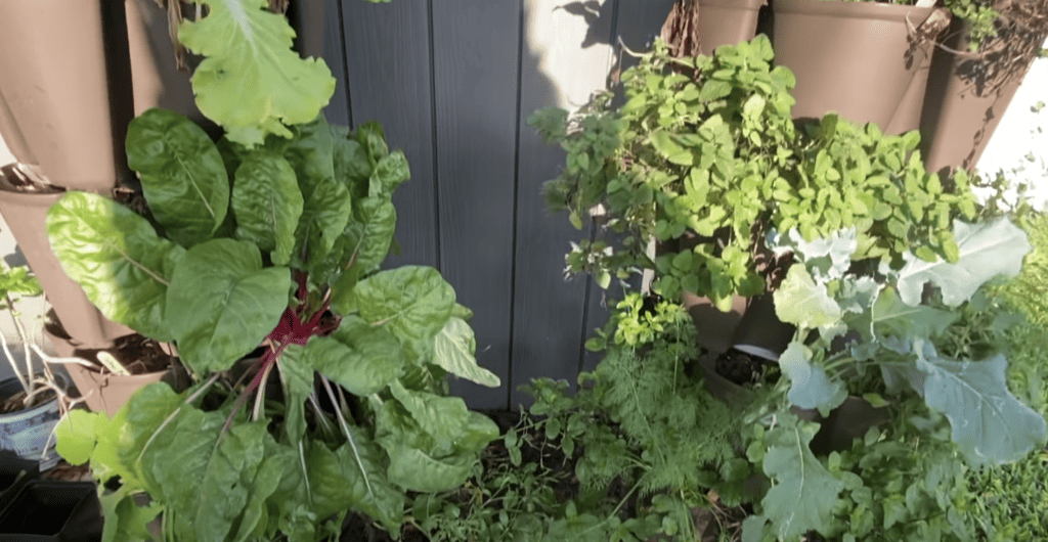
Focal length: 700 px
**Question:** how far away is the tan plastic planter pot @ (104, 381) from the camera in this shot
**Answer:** around 73.0 cm

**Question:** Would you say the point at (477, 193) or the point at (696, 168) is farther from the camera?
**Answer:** the point at (477, 193)

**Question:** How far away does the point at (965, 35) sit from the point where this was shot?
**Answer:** around 70.5 cm

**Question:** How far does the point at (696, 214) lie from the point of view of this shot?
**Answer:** around 72.4 cm

